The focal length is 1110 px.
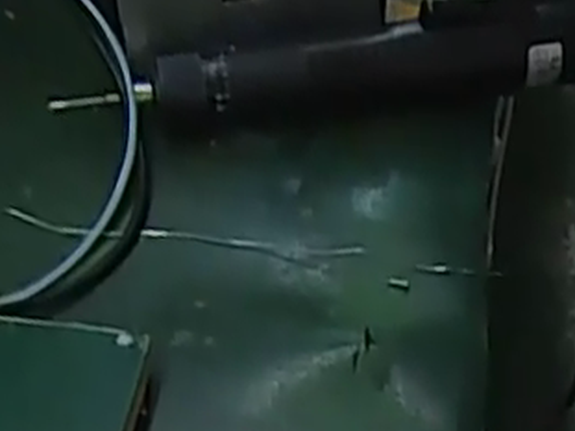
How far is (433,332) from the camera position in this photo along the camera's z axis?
0.41 metres

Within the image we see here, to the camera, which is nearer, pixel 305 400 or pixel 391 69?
pixel 305 400

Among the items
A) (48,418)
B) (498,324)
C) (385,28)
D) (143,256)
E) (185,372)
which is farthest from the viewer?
(498,324)

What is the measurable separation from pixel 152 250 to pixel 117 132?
0.195 feet

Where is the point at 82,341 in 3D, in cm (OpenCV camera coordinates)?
(-6.9, 4.2, 38.0)

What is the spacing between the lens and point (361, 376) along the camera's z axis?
0.39 m

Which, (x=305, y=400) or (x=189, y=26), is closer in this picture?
(x=305, y=400)

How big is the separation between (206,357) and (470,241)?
0.12 metres

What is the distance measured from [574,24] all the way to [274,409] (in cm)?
23.1

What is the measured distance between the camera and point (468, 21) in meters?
0.49

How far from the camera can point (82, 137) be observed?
473 millimetres

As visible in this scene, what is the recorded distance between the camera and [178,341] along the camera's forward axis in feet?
1.33

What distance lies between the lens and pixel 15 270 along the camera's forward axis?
43.0cm

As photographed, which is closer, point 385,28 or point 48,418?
point 48,418

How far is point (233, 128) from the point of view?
1.558ft

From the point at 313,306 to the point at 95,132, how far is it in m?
0.13

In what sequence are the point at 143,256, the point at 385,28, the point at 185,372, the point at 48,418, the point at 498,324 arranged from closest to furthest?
the point at 48,418 → the point at 185,372 → the point at 143,256 → the point at 385,28 → the point at 498,324

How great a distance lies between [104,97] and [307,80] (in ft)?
0.28

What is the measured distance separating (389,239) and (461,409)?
3.28 inches

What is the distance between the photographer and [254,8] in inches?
18.96

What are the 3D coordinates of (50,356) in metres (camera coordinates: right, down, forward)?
(-0.078, 0.047, 0.375)

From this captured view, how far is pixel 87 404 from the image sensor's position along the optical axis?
1.182ft

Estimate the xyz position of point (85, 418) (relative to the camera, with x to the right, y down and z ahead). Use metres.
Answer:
(-0.063, 0.064, 0.356)
